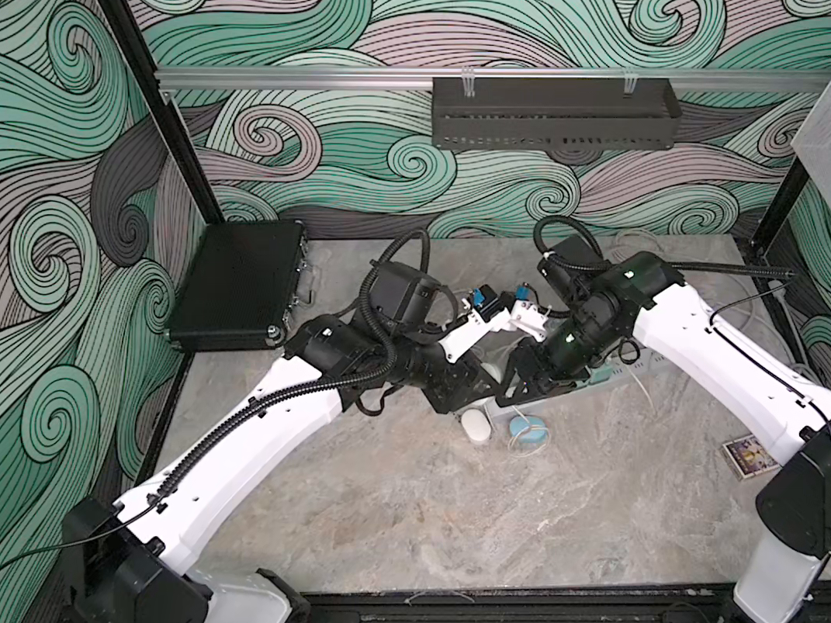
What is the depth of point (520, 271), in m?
1.186
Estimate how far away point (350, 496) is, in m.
0.881
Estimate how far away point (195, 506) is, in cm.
42.2
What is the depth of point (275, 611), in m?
0.618
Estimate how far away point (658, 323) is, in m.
0.544
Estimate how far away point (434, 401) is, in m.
0.653
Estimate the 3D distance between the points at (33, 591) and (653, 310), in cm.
84.7
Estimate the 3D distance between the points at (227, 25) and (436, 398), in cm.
72.0
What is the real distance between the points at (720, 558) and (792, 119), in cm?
77.7
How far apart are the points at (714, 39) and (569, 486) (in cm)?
76.9
